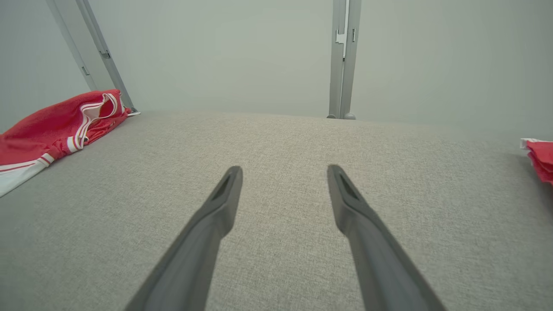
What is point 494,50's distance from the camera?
1.544 ft

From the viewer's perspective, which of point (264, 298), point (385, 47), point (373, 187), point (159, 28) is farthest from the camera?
point (159, 28)

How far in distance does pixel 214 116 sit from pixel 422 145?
1.300 ft

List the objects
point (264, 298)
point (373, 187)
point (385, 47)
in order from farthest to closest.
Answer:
point (385, 47), point (373, 187), point (264, 298)

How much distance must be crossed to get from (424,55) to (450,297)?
0.577 m

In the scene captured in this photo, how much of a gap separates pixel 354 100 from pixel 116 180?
2.049 feet

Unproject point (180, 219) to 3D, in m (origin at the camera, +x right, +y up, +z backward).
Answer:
(-0.104, -0.072, -0.233)

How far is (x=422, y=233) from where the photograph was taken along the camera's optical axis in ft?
0.640

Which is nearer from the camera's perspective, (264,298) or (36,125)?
(264,298)

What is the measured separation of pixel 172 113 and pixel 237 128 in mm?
207

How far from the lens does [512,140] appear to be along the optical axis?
0.307m

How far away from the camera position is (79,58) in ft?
2.523

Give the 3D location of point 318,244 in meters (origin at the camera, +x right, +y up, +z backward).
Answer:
(0.039, -0.082, -0.191)

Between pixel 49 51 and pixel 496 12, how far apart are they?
127.5cm

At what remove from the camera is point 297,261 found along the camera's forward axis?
180 mm

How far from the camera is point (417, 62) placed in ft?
1.779

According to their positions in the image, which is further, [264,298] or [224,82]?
[224,82]

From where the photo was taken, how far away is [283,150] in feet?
1.074

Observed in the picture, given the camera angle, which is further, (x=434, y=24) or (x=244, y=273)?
(x=434, y=24)

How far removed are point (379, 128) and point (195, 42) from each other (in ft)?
2.138

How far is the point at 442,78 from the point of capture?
542mm

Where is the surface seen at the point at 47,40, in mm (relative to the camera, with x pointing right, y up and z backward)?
(-763, 383, -666)

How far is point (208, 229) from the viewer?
2.92 inches
